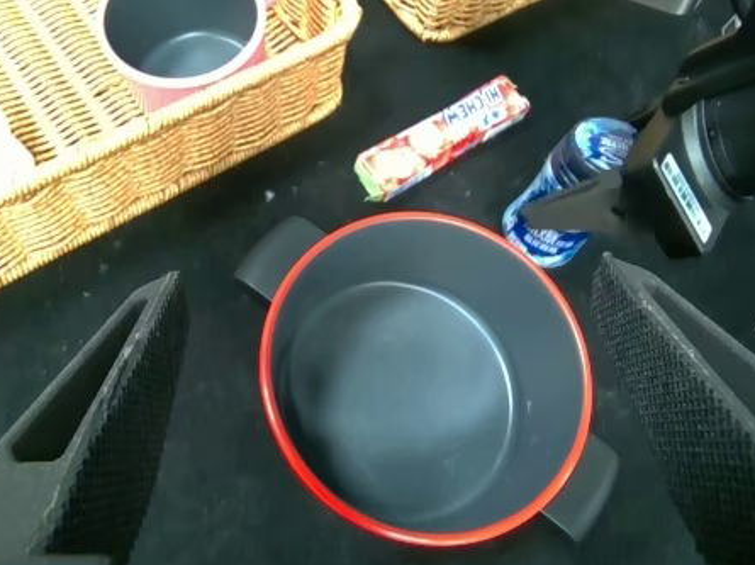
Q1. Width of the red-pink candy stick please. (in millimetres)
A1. 31 mm

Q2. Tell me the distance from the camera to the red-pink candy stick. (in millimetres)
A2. 339 mm

